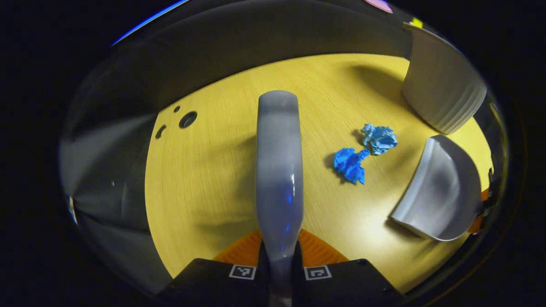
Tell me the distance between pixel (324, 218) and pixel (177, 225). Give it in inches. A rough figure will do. 9 inches
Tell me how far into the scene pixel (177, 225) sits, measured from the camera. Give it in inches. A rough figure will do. 7 inches
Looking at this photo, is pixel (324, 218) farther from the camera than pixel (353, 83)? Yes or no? no
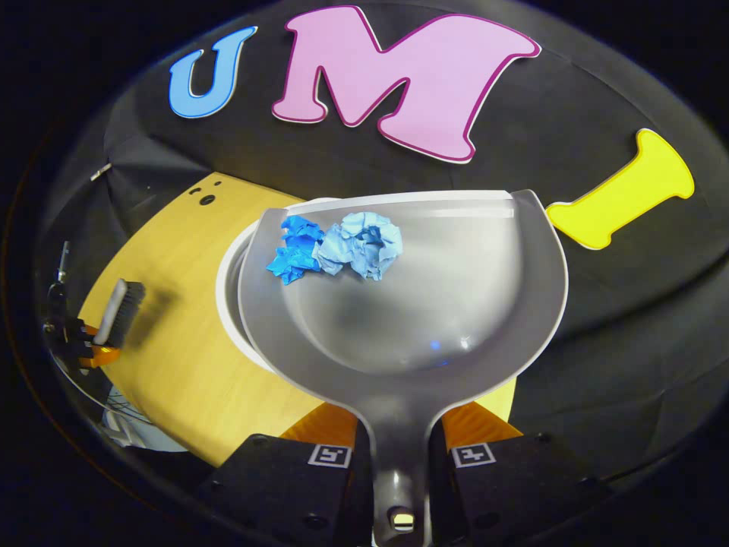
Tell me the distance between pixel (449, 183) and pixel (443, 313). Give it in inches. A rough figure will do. 11 inches
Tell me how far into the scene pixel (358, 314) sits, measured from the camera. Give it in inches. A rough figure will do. 6 inches
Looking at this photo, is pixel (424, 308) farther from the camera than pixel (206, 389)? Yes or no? no
